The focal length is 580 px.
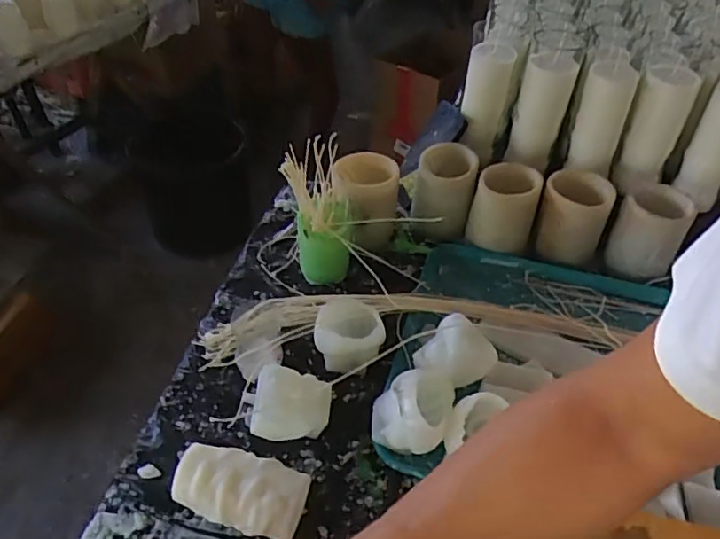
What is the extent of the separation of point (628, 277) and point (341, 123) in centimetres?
216.8

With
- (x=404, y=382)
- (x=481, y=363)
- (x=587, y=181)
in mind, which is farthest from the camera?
(x=587, y=181)

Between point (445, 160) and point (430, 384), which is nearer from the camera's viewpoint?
point (430, 384)

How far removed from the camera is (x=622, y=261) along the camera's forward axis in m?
0.778

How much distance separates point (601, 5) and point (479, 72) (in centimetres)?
28.2

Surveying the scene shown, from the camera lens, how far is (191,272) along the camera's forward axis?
2.176 metres

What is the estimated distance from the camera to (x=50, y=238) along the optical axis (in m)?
1.877

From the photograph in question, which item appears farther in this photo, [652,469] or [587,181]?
[587,181]

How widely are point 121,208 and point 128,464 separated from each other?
159.8 cm

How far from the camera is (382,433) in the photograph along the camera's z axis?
0.598m

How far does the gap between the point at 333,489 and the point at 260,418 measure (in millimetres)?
107

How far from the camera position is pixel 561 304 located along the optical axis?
756 mm

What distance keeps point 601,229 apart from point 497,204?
0.145 meters

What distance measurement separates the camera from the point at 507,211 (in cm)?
77.1

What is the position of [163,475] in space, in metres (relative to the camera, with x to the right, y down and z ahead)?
(-0.204, 0.214, 0.602)

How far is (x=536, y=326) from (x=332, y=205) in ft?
0.980

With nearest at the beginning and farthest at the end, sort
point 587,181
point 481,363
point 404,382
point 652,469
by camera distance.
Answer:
point 652,469, point 404,382, point 481,363, point 587,181

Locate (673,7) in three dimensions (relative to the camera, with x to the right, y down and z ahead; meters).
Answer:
(0.492, -0.411, 0.911)

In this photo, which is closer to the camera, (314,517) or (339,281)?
(314,517)

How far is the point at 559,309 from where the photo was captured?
0.748 m

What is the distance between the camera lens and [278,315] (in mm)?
705

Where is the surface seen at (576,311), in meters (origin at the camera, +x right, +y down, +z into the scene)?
(0.280, 0.054, 0.750)

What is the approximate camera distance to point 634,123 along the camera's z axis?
0.795 meters
